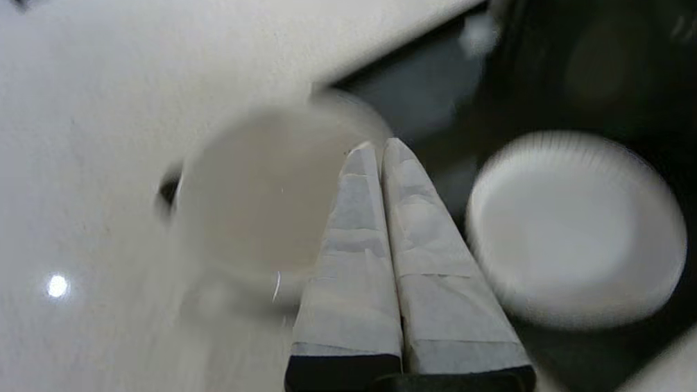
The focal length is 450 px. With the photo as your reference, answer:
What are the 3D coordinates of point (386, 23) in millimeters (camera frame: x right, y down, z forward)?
(32, -144, 373)

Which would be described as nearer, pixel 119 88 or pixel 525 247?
pixel 525 247

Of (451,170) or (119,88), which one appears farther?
(119,88)

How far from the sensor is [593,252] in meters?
0.242

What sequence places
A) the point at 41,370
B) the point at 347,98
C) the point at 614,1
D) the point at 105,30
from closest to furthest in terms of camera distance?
1. the point at 614,1
2. the point at 41,370
3. the point at 347,98
4. the point at 105,30

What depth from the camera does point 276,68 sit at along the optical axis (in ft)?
1.199

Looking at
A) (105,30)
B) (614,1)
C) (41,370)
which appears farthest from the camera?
(105,30)

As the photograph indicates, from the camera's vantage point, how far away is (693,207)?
255mm

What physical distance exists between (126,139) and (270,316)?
19.5cm

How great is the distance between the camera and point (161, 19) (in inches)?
16.85

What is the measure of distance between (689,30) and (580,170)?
0.279 ft

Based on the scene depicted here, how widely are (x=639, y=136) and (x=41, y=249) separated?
1.312ft

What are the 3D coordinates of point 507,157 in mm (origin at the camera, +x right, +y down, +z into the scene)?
(95, -23, 272)

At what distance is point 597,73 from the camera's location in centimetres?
24.7

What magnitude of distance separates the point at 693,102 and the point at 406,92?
17.1 centimetres

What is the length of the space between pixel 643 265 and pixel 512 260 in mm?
62

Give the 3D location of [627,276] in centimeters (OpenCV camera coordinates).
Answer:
(14.0, 4.0, 22.9)

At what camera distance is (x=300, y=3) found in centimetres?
40.6

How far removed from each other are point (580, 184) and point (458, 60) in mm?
127

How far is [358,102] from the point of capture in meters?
0.326

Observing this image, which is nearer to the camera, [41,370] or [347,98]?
[41,370]

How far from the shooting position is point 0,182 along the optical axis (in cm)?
34.5

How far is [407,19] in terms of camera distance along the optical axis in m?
0.373
